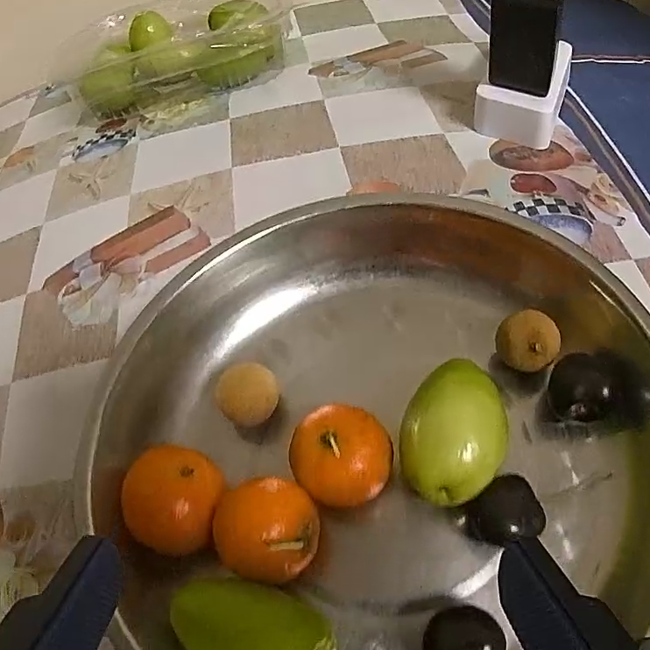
The green fruit near (451,442) is roughly 1.5 inches across.
Between the steel bowl near (349,296) and the dark fruit near (462,639), the object deeper in the scene is the steel bowl.
The green fruit near (451,442) has a depth from the camera of 6.7 inches.
